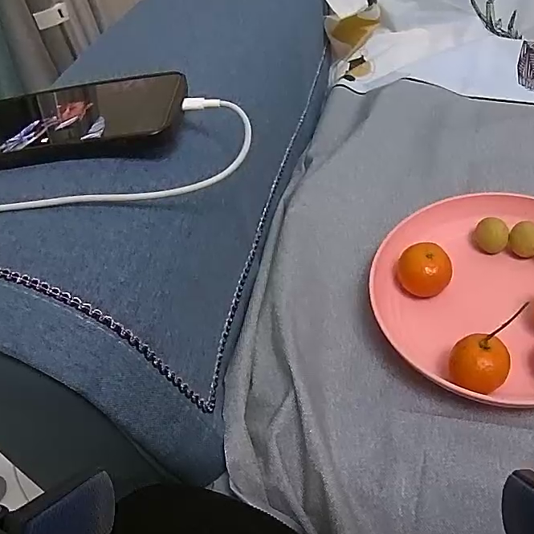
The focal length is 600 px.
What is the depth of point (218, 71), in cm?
42.9
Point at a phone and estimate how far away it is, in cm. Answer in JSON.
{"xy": [116, 116], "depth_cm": 33.8}
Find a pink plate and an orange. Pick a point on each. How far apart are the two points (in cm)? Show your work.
Pink plate: at (486, 291), depth ≈ 42.6 cm
Orange: at (423, 269), depth ≈ 41.2 cm
Difference across the image ≈ 5.2 cm
Depth difference = 42.6 - 41.2 = 1.4 cm
Distance = √(difference across the image² + depth difference²) = √(5.2² + 1.4²) = 5.4 cm
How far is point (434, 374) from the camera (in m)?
0.38
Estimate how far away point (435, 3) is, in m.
0.68
